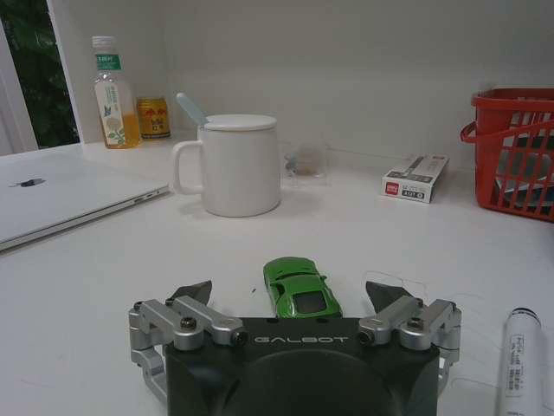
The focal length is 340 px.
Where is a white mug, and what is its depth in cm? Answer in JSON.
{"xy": [235, 164], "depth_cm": 33.7}
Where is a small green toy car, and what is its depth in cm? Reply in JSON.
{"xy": [300, 289], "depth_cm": 20.4}
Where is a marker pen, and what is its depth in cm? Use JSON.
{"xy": [521, 359], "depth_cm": 16.8}
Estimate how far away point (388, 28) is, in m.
0.51
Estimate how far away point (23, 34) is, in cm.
200.6
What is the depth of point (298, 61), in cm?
62.3
